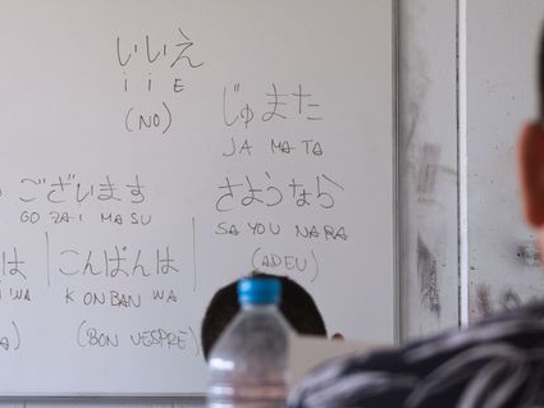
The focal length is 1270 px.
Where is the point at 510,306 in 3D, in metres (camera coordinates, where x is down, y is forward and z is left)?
(0.29, 3.69, -0.67)

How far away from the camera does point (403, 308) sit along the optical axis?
3825 millimetres

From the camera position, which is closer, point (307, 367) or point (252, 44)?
point (307, 367)

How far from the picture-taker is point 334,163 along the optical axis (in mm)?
3812

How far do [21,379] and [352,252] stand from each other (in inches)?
41.5

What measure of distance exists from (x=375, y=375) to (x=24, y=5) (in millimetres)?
3190

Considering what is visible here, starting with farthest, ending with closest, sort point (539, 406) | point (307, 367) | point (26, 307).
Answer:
point (26, 307) > point (307, 367) > point (539, 406)

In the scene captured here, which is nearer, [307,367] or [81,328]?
[307,367]

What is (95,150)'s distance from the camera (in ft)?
12.4

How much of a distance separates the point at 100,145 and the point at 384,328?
1.00 m

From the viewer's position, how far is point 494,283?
12.4 ft

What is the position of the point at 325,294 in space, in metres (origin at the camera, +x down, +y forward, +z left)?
(0.27, 3.80, -0.16)

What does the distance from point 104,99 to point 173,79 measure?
8.5 inches

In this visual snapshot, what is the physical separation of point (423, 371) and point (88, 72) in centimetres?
312

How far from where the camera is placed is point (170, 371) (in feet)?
12.4

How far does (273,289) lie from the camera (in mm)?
1175

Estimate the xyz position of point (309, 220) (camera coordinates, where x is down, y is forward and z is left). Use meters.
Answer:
(0.05, 3.80, -0.11)

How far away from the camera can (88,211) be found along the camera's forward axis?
12.3ft

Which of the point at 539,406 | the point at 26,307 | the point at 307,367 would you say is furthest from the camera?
the point at 26,307

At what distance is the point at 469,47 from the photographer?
3.79 meters

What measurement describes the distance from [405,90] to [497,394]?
314 cm

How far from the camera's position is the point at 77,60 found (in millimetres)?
3778

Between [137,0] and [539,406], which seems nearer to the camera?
[539,406]
